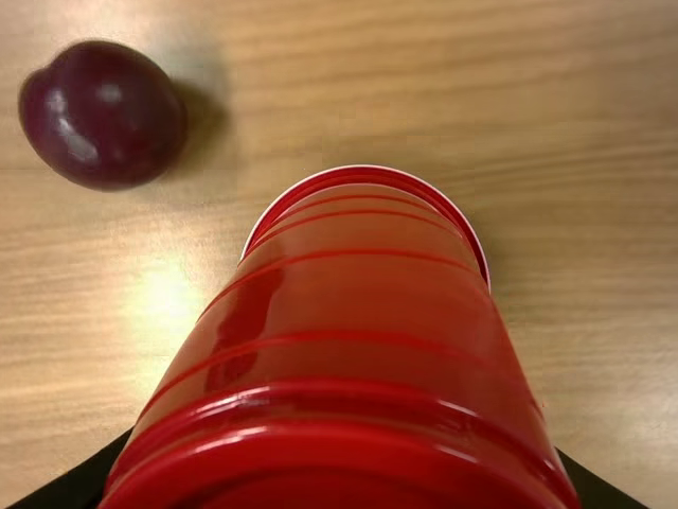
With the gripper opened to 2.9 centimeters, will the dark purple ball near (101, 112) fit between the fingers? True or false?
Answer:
False.
